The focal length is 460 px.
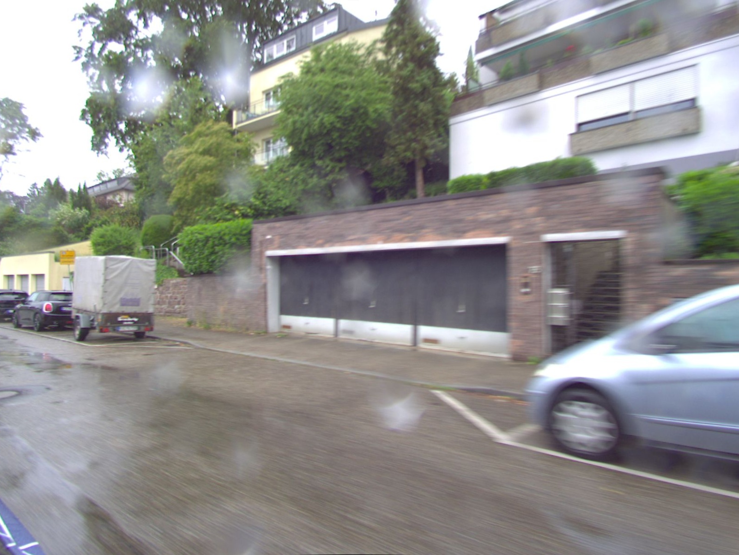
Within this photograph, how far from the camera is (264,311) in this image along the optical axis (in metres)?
13.9

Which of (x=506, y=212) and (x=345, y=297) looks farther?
(x=345, y=297)

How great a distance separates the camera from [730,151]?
14527mm

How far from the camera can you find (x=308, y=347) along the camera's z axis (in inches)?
468

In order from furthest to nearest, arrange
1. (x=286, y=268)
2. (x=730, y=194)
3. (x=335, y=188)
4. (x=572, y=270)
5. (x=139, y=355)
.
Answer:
(x=335, y=188) > (x=286, y=268) > (x=139, y=355) > (x=572, y=270) > (x=730, y=194)

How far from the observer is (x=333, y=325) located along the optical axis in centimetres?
1269

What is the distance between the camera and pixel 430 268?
10768mm

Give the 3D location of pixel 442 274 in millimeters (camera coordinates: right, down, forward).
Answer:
(1661, -68, 10485)

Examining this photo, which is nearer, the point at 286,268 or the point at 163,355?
the point at 163,355

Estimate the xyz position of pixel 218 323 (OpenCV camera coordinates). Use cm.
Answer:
(-511, 149, 1542)

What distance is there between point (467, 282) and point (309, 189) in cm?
1196

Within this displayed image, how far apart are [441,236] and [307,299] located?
16.3 ft

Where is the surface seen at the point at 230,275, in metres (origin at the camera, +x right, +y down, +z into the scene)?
(-4.51, -0.05, 14.79)

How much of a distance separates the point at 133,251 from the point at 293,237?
14.2m

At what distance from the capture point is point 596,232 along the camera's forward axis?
315 inches

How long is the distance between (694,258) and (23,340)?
1749 cm

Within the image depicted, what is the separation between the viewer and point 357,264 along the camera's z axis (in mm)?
12102

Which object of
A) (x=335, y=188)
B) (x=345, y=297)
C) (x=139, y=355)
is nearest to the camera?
(x=139, y=355)

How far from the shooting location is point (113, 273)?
12.3 meters

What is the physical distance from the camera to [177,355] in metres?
11.0

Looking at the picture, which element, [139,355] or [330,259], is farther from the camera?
[330,259]

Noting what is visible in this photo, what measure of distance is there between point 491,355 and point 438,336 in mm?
1334

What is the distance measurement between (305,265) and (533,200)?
6.90m
